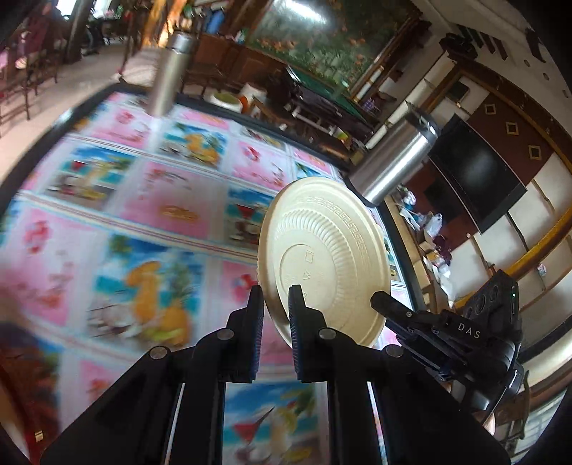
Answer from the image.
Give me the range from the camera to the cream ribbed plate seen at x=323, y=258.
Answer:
About 0.198 m.
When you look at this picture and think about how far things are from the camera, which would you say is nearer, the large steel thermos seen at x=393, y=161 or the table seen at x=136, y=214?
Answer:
The table.
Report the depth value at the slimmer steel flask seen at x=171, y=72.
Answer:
About 0.303 m.
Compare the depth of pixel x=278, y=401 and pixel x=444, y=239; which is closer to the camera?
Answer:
Pixel x=278, y=401.
